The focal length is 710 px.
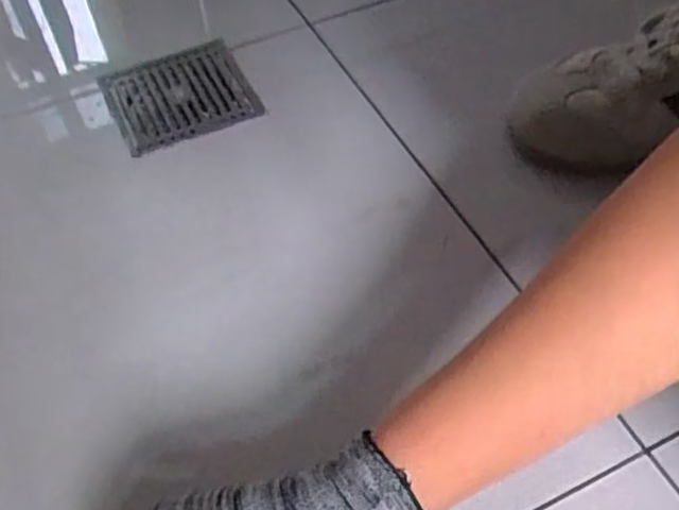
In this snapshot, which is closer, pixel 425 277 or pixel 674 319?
pixel 674 319

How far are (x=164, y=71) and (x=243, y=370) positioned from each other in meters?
0.274

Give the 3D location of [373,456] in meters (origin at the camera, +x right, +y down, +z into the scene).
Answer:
(0.013, 0.074, 0.262)

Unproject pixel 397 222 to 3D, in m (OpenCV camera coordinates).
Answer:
(0.036, -0.020, 0.438)

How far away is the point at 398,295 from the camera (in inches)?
16.06

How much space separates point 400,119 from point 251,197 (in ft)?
0.412

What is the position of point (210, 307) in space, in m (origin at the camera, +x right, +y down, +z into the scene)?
(-0.075, 0.030, 0.411)

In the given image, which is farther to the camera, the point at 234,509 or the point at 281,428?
the point at 281,428

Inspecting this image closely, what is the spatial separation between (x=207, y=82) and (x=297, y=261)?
189 millimetres

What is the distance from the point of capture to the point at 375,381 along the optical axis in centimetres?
37.3

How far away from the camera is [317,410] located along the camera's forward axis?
366 millimetres

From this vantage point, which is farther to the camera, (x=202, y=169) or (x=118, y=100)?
(x=118, y=100)

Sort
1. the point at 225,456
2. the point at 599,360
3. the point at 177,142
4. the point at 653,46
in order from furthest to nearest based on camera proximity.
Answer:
the point at 177,142
the point at 653,46
the point at 225,456
the point at 599,360

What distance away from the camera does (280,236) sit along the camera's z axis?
440 mm

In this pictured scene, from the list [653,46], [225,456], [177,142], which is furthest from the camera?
[177,142]

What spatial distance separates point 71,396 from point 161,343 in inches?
2.13

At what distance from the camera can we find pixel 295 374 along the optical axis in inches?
15.03

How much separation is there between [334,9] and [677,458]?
1.414 feet

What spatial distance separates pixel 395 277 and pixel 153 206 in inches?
6.40

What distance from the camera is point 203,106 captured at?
52.4cm

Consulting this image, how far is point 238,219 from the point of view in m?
0.447

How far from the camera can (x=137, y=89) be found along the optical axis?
1.773ft

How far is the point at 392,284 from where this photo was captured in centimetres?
41.3
